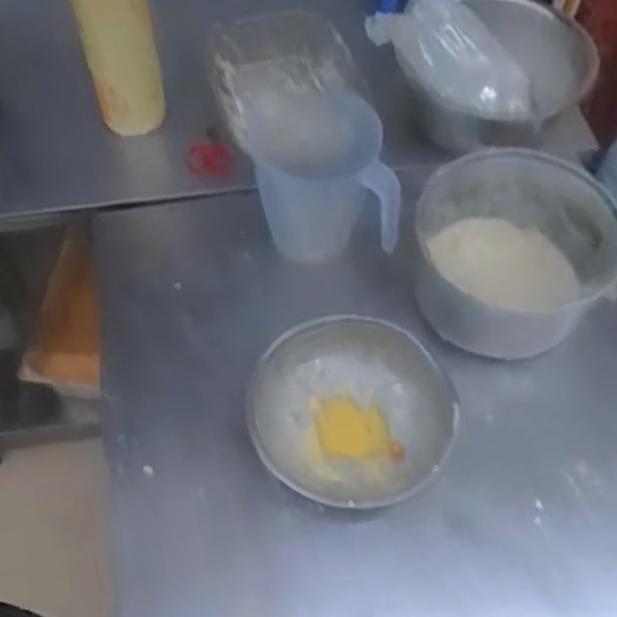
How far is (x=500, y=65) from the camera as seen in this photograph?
1099mm

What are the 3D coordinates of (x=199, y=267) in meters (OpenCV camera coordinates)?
(-0.150, -0.055, 0.968)

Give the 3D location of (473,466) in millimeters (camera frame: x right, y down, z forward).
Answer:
(183, 176, 770)

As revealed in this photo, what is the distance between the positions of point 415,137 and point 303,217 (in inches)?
16.83

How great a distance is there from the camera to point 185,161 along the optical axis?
1.071m

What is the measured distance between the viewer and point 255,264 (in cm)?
95.2

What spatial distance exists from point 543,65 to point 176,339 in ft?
2.278

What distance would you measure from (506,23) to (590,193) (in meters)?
0.382

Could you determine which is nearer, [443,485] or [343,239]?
[443,485]

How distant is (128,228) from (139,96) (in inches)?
10.19

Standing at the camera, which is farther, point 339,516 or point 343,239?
point 343,239

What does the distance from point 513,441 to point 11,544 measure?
1351mm

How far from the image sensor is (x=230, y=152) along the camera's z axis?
3.393 ft

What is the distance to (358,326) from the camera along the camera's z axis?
781 millimetres

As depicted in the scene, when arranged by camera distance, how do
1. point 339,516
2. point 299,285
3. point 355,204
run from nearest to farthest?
1. point 339,516
2. point 355,204
3. point 299,285

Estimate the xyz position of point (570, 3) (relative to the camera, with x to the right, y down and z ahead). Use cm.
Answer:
(60.4, -69.9, 169.8)

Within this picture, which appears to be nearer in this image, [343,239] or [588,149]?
[343,239]

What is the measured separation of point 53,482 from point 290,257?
104.0 cm

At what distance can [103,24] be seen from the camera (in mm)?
967

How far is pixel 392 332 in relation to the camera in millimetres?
785

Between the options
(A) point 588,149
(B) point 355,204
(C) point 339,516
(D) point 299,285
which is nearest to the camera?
(C) point 339,516

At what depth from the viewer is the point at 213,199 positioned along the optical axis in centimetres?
97.4

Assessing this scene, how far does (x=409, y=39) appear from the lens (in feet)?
3.193
